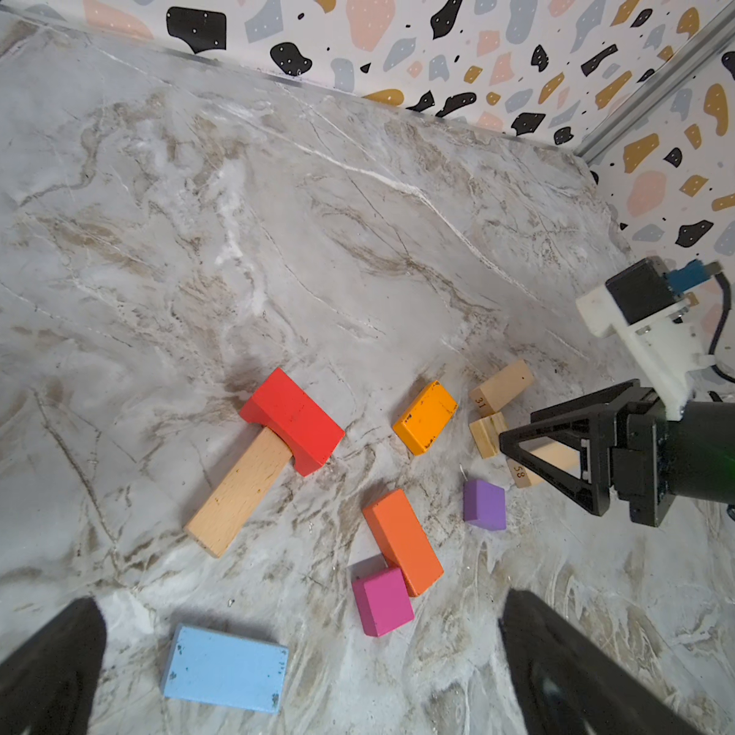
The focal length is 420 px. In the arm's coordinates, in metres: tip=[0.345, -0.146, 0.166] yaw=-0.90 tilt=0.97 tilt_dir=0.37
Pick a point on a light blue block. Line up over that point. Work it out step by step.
Light blue block: at (224, 667)
Spot straight below the gripper: (186, 610)
Offset right in the picture ≈ 0.020 m
Offset up in the picture ≈ -0.025 m
Picture right, in the arm's axes = (cos(yaw), sin(yaw)) = (cos(-0.90), sin(-0.90)) = (0.622, -0.783)
Picture up, in the arm's axes = (-sin(yaw), cos(yaw)) = (0.783, 0.622)
Move = offset right × picture right + offset up × picture up = 0.020 × (0.622, -0.783) + (-0.025) × (0.783, 0.622) = (-0.007, -0.031) m
New position = tip + move = (0.345, -0.146) + (-0.007, -0.031) = (0.338, -0.177) m
Distance to move = √((-0.007)² + (-0.031)²) = 0.032 m
Lined up before the move (within 0.02 m)? 0.032 ≥ 0.02, so no
